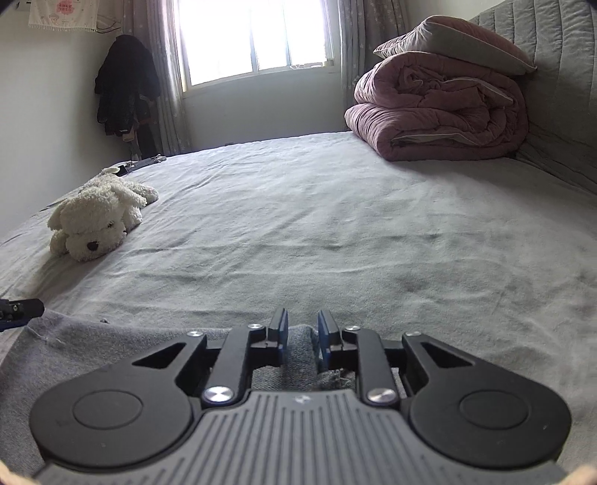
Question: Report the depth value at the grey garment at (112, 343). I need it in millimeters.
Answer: Maybe 187 millimeters.

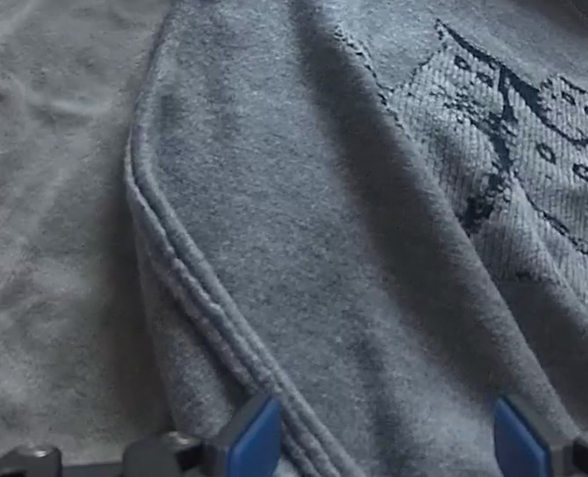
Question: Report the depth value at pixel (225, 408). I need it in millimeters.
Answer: Maybe 166 millimeters.

